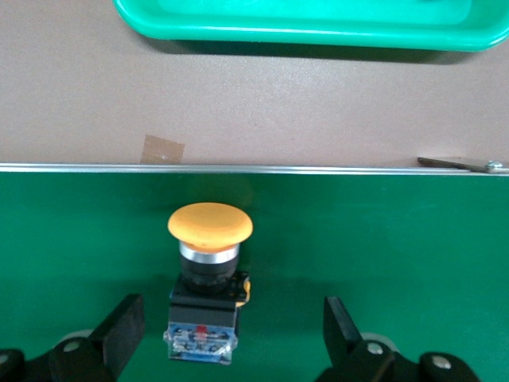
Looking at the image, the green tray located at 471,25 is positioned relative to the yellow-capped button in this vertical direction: up.
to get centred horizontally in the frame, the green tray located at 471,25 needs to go left.
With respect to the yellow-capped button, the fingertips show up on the right side of the frame.
